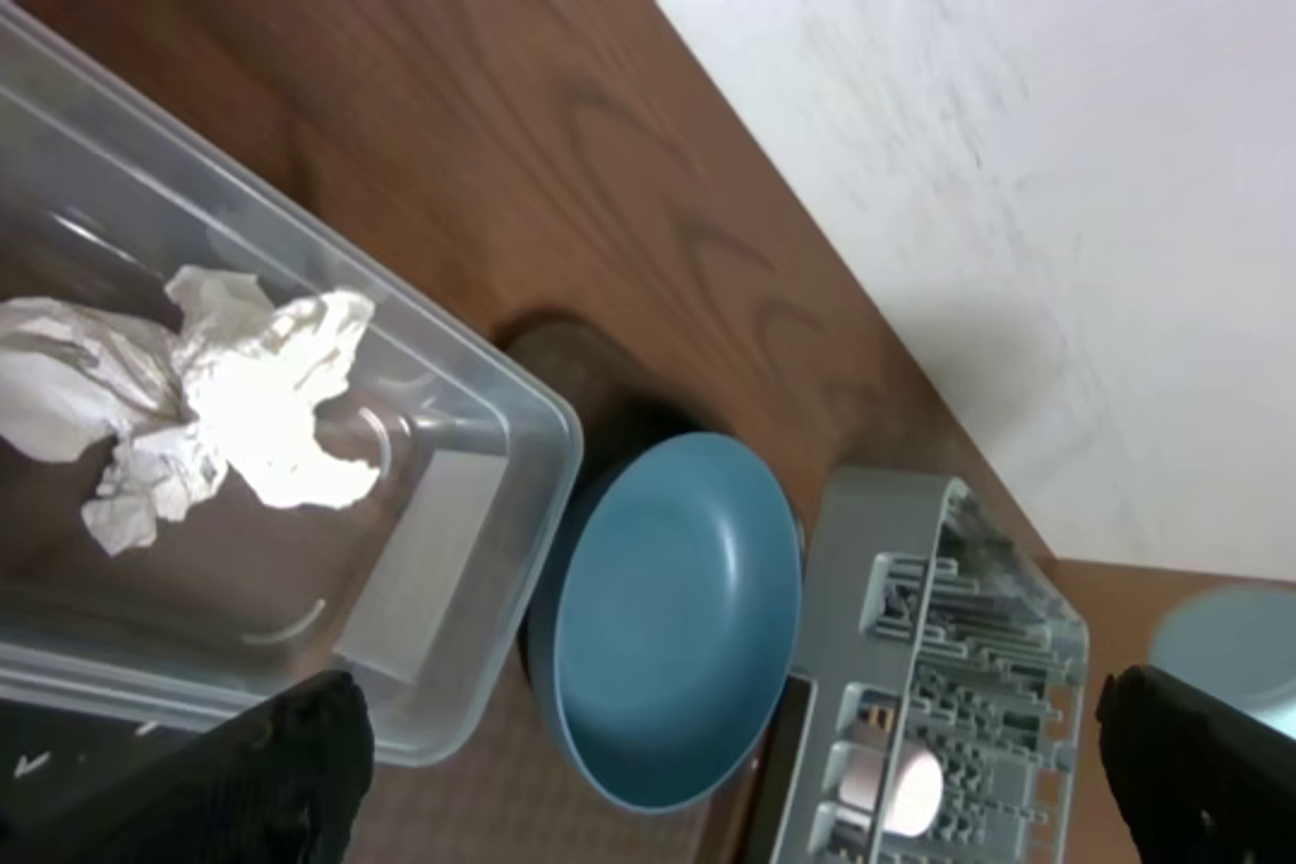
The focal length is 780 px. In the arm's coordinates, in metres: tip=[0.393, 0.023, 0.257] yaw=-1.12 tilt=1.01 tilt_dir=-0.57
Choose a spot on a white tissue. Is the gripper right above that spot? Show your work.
White tissue: at (78, 373)
Spot straight below the gripper: (79, 531)
Gap right in the picture: about -0.010 m
Gap up in the picture: about 0.050 m
Picture right, in the arm's axes = (cos(yaw), sin(yaw)) = (cos(-1.12), sin(-1.12)) = (0.436, -0.900)
Picture up, in the arm's axes = (-sin(yaw), cos(yaw)) = (0.900, 0.436)
Move = gap right * picture right + gap up * picture up = -0.010 * (0.436, -0.900) + 0.050 * (0.900, 0.436) = (0.041, 0.031) m
New position = tip + move = (0.393, 0.023) + (0.041, 0.031) = (0.434, 0.054) m
Distance to move = sqrt(0.041^2 + 0.031^2) = 0.051 m
Lined up (within 0.02 m)? 0.051 >= 0.02, so no
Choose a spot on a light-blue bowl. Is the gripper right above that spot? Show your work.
Light-blue bowl: at (663, 620)
Spot straight below the gripper: (79, 531)
Gap right in the picture: about 0.281 m
Gap up in the picture: about -0.079 m
Picture right, in the arm's axes = (cos(yaw), sin(yaw)) = (cos(-1.12), sin(-1.12)) = (0.436, -0.900)
Picture up, in the arm's axes = (-sin(yaw), cos(yaw)) = (0.900, 0.436)
Move = gap right * picture right + gap up * picture up = 0.281 * (0.436, -0.900) + (-0.079) * (0.900, 0.436) = (0.051, -0.287) m
New position = tip + move = (0.393, 0.023) + (0.051, -0.287) = (0.444, -0.264) m
Distance to move = sqrt(0.051^2 + (-0.287)^2) = 0.291 m
Lined up (within 0.02 m)? 0.291 >= 0.02, so no
